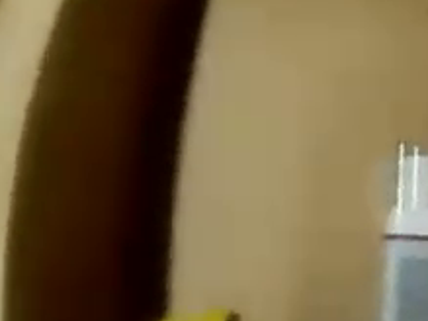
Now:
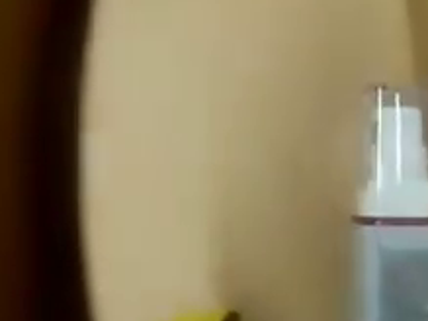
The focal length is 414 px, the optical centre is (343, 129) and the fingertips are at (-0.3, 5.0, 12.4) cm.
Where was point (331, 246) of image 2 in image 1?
[366, 254]
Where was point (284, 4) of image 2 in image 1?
[342, 68]
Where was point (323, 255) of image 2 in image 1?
[359, 260]
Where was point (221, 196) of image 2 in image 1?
[287, 211]
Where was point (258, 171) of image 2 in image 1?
[315, 194]
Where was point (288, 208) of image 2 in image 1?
[335, 224]
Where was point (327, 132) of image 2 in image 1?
[366, 168]
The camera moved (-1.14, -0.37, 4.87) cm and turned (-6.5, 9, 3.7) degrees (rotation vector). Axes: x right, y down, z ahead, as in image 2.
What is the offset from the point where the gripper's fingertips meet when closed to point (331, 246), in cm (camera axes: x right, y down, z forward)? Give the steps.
Same point in image 1: (366, 254)
Lens distortion: small
Without the rotation = (366, 254) rotated by (6.5, -9, -3.7) degrees = (307, 205)
Disparity in y = 205 - 246 = -41 px
Pixels from centre = 205 - 129 = 76 px
Depth = (focal length * move down - pixels from centre * move ahead) / disparity = (414 * (-0.37) - 76 * 4.87) / (-41) = (-153.18 - 370.12) / (-41) = -523.3 / (-41) = 12.8 cm
Right of the camera = (x - centre x) * depth / focal length = (331 - 343) * 12.8 / 414 = -0.4 cm
Down from the camera = (y - centre y) * depth / focal length = (246 - 129) * 12.8 / 414 = 3.6 cm
Offset = (right, down, depth) - fingertips = (-0.4, 3.6, 12.8) - (-0.3, 5.0, 12.4) = (-0.1, -1.4, 0.4) cm
Between the fingers? maybe
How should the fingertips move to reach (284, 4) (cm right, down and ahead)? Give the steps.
Same point in image 1: (342, 68)
Lens distortion: too large to triangulate
Depth by eye ≈ 14.8 cm
Right of the camera ≈ -2.2 cm
Down from the camera ≈ -4.6 cm
Offset = (right, down, depth) - fingertips = (-2.2, -4.6, 14.8) - (-0.3, 5.0, 12.4) = (-1.9, -9.6, 2.4) cm
Between the fingers? no
